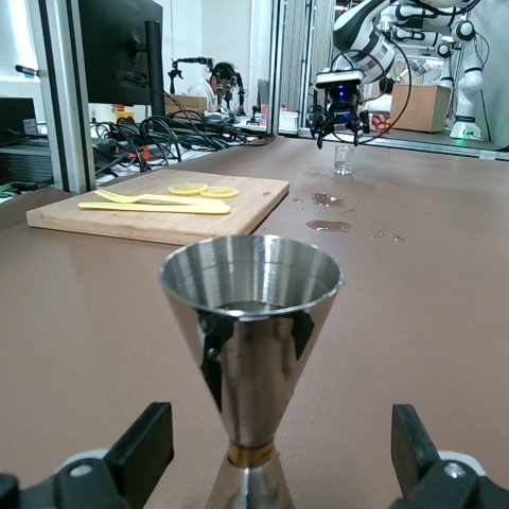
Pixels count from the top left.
- camera to the jigger @ (249, 296) distance pls
Answer in centimeters.
- 12.5 cm.
- up or down in the picture so the gripper points at the jigger @ (249, 296)
- Up.
